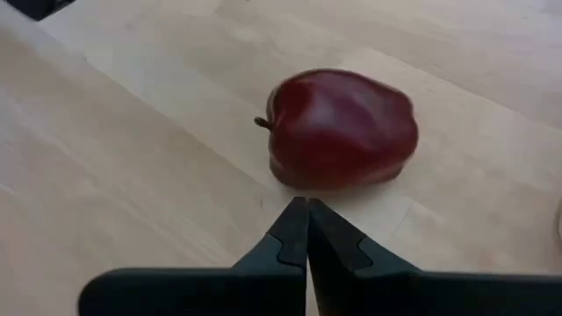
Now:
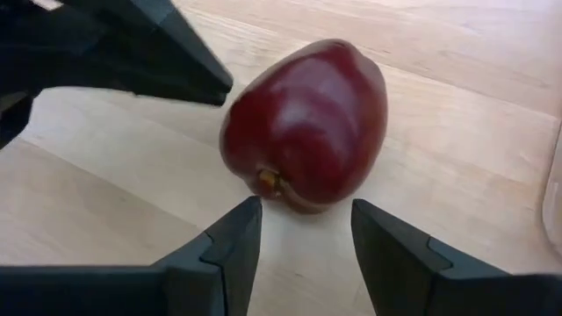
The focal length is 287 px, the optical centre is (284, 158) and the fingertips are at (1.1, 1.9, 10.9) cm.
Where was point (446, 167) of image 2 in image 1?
[477, 168]
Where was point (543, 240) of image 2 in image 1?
[556, 241]
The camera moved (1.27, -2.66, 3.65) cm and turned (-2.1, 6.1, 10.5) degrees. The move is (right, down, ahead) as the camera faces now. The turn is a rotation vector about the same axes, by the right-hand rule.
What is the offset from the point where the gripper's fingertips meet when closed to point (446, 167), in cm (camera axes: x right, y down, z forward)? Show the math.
Same point in image 1: (477, 168)
Lens distortion: small
Corrected for the turn = (477, 168) rotated by (2.1, -6.1, -10.5) degrees = (434, 127)
Shift in y = 127 − 167 = -40 px
Pixels from centre = 127 − 158 = -31 px
Depth = (focal length × move down − pixels from centre × move ahead) / shift = (287 × (-2.66) − (-31) × 3.65) / (-40) = (-763.42 − (-113.15)) / (-40) = -650.27 / (-40) = 16.3 cm
Right of the camera = (x − centre x) × depth / focal length = (446 − 284) × 16.3 / 287 = 9.2 cm
Down from the camera = (y − centre y) × depth / focal length = (167 − 158) × 16.3 / 287 = 0.5 cm
From the fingertips = (right, down, depth) − fingertips = (9.2, 0.5, 16.3) − (1.1, 1.9, 10.9) = (8.1, -1.4, 5.4) cm
Would closing now pinch that exact spot? no
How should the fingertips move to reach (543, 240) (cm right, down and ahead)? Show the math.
Same point in image 1: (556, 241)
Lens distortion: small
Corrected for the turn = (556, 241) rotated by (2.1, -6.1, -10.5) degrees = (510, 180)
Shift in y = 180 − 240 = -60 px
Pixels from centre = 180 − 158 = 22 px
Depth = (focal length × move down − pixels from centre × move ahead) / shift = (287 × (-2.66) − 22 × 3.65) / (-60) = (-763.42 − 80.3) / (-60) = -843.72 / (-60) = 14.1 cm
Right of the camera ≈ 12.9 cm
Down from the camera ≈ 4.0 cm
From the fingertips = (right, down, depth) − fingertips = (12.9, 4.0, 14.1) − (1.1, 1.9, 10.9) = (11.8, 2.1, 3.2) cm
Would closing now pinch that exact spot? no
